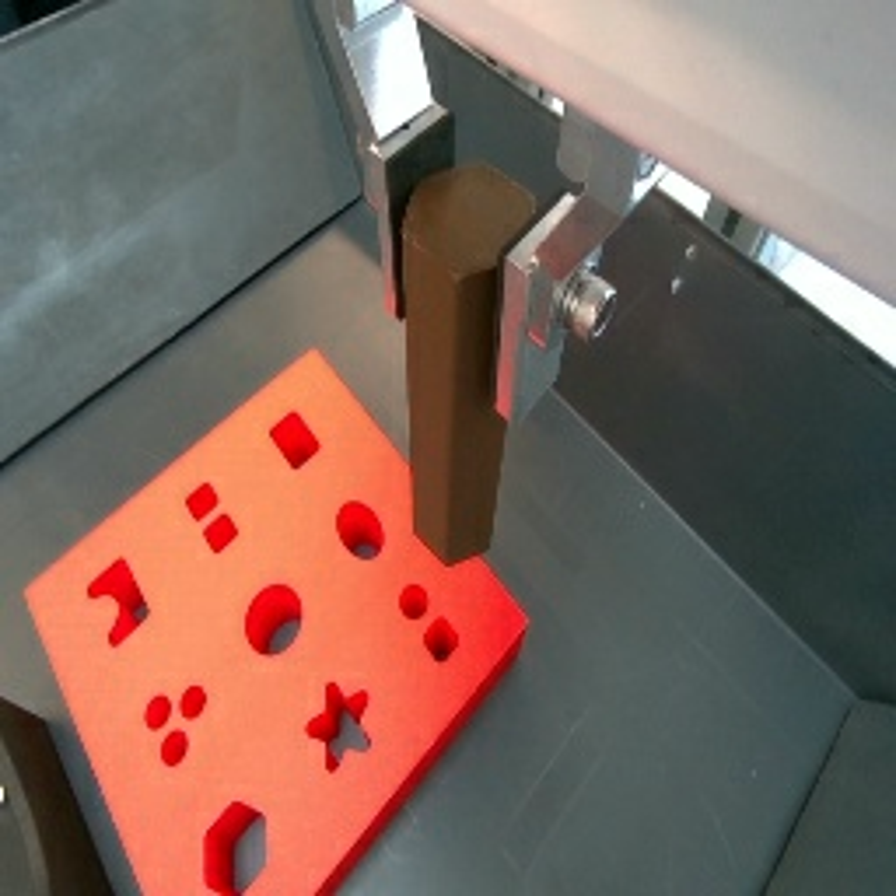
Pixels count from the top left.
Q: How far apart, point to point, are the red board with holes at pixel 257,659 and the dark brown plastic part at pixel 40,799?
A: About 12.7 cm
